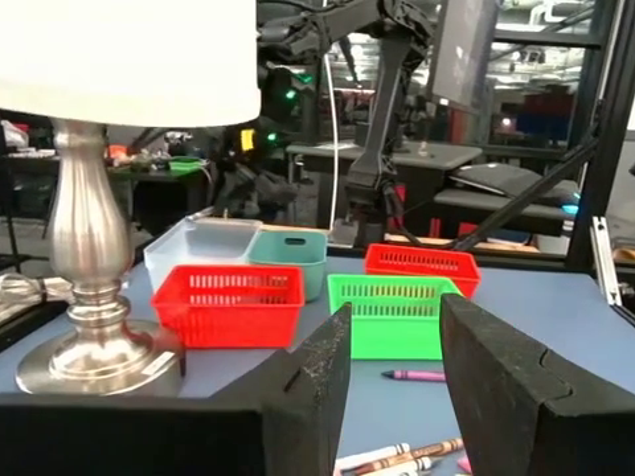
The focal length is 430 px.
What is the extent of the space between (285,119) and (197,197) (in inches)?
72.14

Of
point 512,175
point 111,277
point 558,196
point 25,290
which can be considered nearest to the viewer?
point 111,277

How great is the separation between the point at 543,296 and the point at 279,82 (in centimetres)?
47.6

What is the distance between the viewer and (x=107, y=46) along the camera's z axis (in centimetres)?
23.1

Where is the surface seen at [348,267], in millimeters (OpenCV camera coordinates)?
(51, 48, 694)

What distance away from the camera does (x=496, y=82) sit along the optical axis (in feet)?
11.082

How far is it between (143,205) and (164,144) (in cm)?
36.7

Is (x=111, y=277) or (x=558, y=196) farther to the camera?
(x=558, y=196)

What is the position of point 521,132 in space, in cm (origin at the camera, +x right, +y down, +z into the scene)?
(168.7, -86.8, 341.8)

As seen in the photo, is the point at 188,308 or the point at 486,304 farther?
the point at 486,304

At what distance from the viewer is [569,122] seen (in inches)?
130.11

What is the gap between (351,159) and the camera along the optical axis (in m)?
1.078

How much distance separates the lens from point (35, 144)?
2.538 meters

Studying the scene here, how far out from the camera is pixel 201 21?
0.260 metres

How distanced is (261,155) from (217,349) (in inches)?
10.11

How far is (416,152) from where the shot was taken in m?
1.143

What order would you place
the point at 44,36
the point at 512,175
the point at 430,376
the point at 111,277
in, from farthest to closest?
the point at 512,175, the point at 430,376, the point at 111,277, the point at 44,36

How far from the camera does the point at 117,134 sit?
7.584 ft

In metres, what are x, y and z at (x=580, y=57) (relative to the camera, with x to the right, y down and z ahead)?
(2.029, -1.397, 3.160)

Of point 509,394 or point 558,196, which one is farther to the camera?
point 558,196

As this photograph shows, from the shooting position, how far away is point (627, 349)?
47.6 cm

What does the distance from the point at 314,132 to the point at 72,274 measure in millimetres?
958

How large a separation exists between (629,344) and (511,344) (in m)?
0.550
